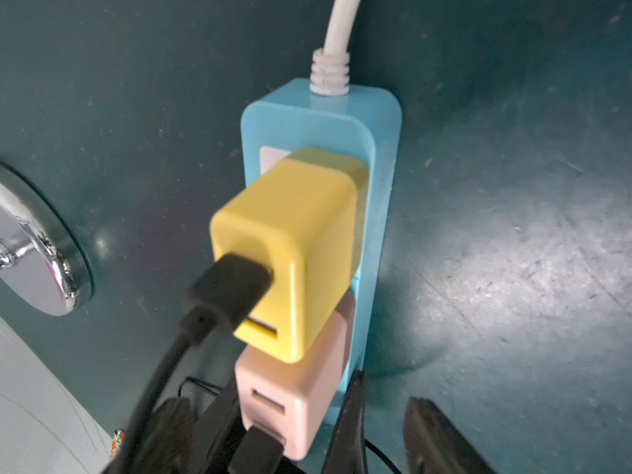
Given 0.06 m, is the surface at (478, 298) nearer the camera than that?
=> No
I'd like to know how much farther the surface at (106, 190) is than the surface at (274, 412) from where the camera is. Use metres.
=> 0.088 m farther.
Is the surface at (212, 294) more than 0.038 m from where the picture was taken?
=> Yes
